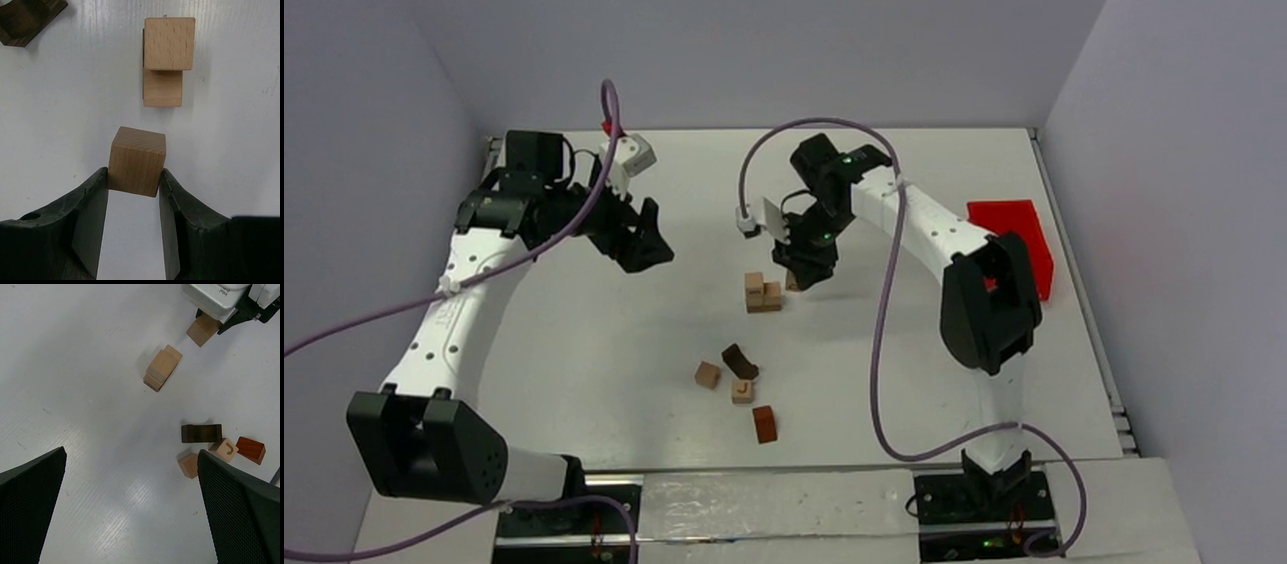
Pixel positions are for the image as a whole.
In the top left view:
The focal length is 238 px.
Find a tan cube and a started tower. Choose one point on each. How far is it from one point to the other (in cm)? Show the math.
Tan cube: pixel (137, 160), depth ≈ 13.0 cm
Started tower: pixel (169, 61), depth ≈ 14.3 cm
Gap in the image plane ≈ 6.2 cm
Depth gap = 14.3 - 13.0 = 1.3 cm
Total distance = sqrt(gap in the image plane^2 + depth gap^2) = sqrt(6.2^2 + 1.3^2) = 6.3 cm
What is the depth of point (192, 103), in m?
0.225
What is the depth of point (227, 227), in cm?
3.7
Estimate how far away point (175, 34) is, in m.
0.137
